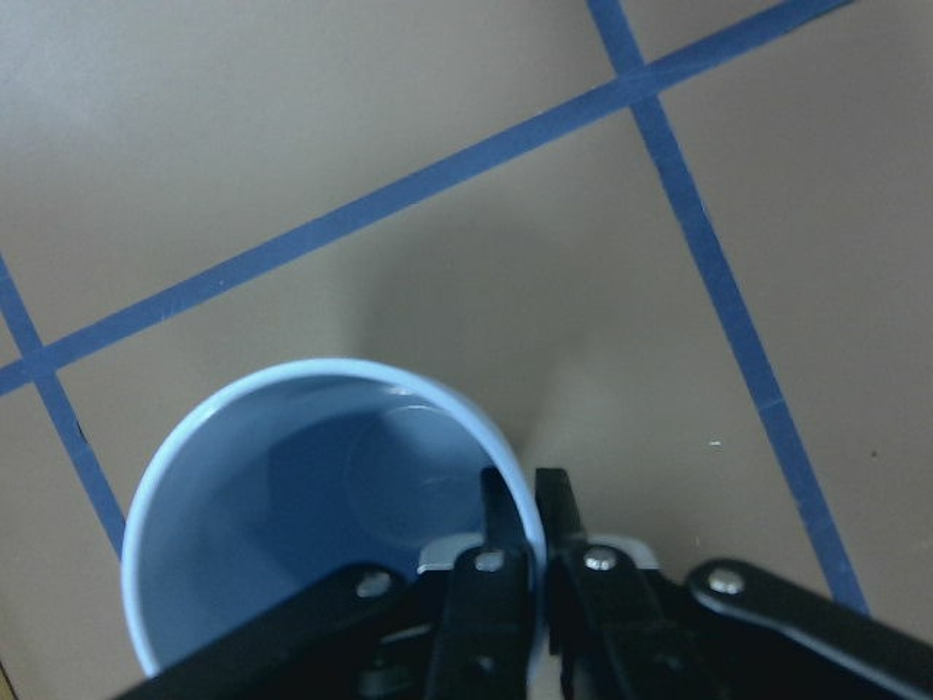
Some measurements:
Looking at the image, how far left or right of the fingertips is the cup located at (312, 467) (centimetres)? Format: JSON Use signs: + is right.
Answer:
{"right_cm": -6.2}
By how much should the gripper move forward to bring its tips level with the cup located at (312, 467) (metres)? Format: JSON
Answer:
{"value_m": 0.042}
